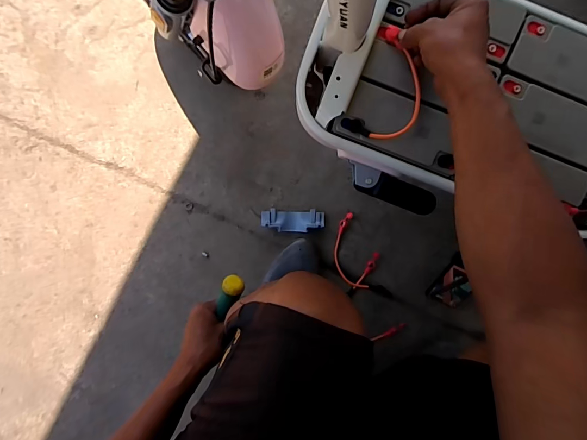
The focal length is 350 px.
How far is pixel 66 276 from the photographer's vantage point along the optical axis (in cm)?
70.8

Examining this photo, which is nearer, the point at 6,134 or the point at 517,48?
the point at 517,48

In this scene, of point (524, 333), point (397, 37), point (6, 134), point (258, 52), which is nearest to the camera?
point (524, 333)

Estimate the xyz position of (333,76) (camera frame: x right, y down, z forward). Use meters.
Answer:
(0.051, -0.180, 0.439)

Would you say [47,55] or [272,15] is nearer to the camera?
[272,15]

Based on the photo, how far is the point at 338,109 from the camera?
0.45 metres

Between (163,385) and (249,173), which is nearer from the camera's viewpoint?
(163,385)

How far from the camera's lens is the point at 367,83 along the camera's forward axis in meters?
0.45

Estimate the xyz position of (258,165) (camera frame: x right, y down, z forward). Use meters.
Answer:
(-0.073, -0.113, 0.731)

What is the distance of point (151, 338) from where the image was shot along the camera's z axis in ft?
2.35

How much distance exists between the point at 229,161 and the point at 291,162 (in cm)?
12.9

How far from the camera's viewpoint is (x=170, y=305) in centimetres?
71.7

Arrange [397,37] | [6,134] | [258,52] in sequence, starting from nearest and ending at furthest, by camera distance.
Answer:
[397,37] < [258,52] < [6,134]

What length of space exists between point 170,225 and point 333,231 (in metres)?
0.34

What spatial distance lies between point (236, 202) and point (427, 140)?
1.335 feet

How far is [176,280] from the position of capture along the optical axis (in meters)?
0.72

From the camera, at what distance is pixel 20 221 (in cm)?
70.4

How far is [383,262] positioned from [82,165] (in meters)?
0.65

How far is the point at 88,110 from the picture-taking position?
0.71 meters

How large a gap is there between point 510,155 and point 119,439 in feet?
1.69

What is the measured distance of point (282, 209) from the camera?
73.6 centimetres

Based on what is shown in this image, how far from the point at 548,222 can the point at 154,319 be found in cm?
68.6

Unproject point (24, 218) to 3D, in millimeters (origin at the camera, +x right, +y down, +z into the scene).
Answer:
(-541, -3, 703)
